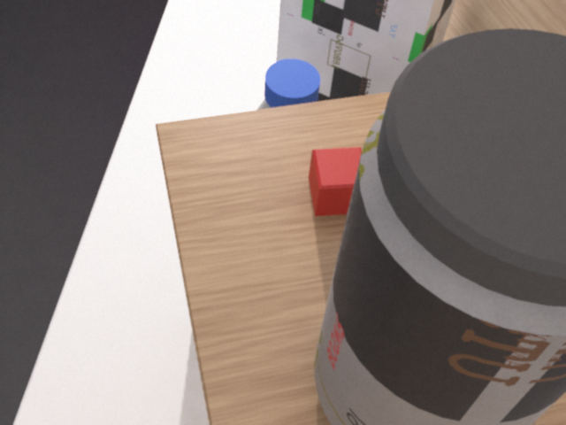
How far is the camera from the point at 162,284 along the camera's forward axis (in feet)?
1.542

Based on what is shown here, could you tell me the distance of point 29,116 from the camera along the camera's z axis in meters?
1.760

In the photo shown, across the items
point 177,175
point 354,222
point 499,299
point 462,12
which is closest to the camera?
point 499,299

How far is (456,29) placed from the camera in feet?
1.506

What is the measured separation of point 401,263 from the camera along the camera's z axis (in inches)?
6.17

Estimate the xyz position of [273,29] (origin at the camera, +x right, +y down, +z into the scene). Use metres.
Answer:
(-0.008, -0.163, 0.626)

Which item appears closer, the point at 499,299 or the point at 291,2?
the point at 499,299

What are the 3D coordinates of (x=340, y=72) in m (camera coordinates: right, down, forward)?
(0.037, -0.090, 0.451)

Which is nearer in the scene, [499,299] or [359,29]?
[499,299]

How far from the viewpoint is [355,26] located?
16.42 inches

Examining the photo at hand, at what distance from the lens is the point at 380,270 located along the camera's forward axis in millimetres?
167

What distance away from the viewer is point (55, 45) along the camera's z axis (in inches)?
75.35

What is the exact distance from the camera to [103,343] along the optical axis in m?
0.443

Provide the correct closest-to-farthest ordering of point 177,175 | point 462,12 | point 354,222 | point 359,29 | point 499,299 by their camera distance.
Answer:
point 499,299 → point 354,222 → point 177,175 → point 359,29 → point 462,12

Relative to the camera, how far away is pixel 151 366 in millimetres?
436

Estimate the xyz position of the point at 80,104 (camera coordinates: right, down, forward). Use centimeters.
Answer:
(-52.0, -27.5, 179.2)

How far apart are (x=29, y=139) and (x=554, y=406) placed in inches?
64.53

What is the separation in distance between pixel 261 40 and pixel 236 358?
1.320 feet

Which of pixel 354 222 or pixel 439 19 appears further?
pixel 439 19

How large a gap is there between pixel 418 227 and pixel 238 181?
18.2 cm

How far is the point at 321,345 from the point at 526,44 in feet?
0.400

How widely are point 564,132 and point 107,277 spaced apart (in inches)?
14.49
